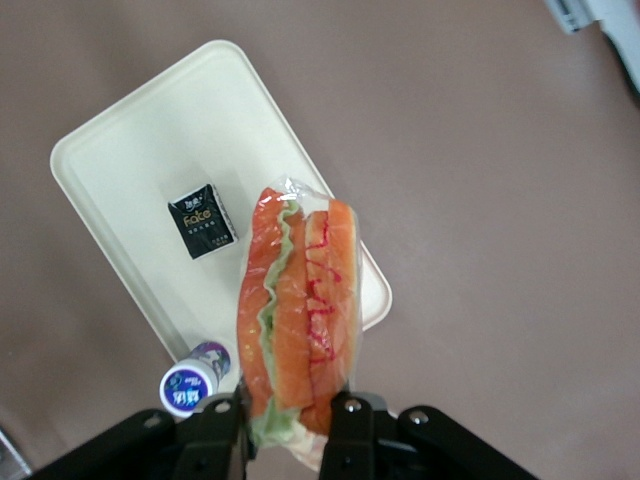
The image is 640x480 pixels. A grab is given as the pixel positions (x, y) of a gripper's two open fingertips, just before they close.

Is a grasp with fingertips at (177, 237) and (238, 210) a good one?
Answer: Yes

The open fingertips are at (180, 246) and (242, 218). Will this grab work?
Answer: Yes

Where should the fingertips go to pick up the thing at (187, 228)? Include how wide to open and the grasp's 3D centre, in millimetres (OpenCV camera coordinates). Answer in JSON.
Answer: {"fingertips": [[177, 235], [236, 209]], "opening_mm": 77, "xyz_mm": [-139, -22, 456]}

